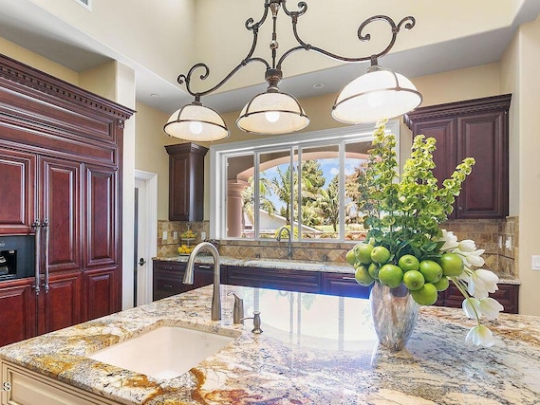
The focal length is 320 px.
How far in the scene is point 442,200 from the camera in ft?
3.48

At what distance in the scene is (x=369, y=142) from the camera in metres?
4.00

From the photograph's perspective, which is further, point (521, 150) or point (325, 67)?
point (325, 67)

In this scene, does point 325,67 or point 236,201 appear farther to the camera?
point 236,201

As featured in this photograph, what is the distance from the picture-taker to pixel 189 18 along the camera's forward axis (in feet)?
13.5

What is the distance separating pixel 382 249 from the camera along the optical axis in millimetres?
1073

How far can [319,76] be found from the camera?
3.57 metres

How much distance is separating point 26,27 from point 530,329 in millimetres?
4007

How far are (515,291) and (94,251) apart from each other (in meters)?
3.71

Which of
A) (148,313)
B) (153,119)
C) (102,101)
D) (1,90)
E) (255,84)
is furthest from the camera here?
(153,119)

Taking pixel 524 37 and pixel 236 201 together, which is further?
pixel 236 201

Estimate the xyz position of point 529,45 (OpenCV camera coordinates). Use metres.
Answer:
(2.15, -1.31, 2.62)

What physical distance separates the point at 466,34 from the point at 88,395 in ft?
11.8

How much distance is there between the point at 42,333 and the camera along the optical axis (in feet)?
8.32

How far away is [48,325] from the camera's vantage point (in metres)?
2.59

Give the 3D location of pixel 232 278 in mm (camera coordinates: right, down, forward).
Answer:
(-451, 924, 3857)

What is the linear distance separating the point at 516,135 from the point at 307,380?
9.48 ft

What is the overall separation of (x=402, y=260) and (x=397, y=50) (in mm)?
2757

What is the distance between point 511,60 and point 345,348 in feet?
10.3

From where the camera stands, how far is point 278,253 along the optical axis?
171 inches

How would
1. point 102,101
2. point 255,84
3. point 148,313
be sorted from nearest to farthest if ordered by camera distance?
1. point 148,313
2. point 102,101
3. point 255,84

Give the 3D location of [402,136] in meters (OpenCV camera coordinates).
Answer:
(1.54, -0.77, 3.66)

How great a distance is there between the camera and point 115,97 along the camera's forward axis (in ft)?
10.8
